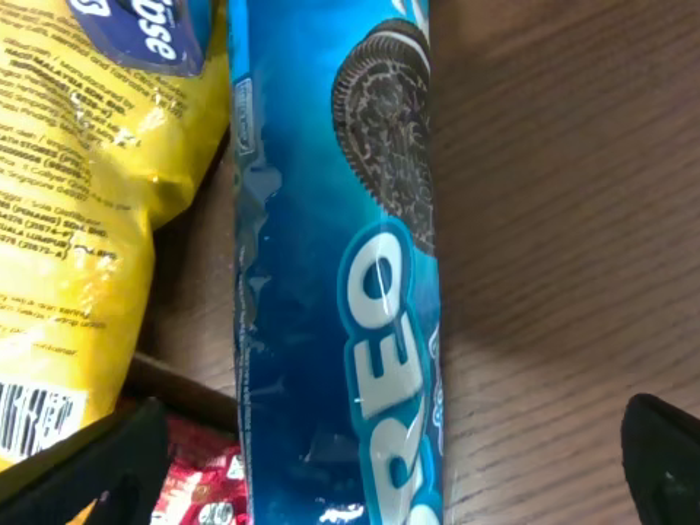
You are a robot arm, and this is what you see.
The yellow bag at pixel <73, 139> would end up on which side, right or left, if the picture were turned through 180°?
right
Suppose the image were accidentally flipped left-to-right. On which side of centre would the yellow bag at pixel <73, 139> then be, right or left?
right
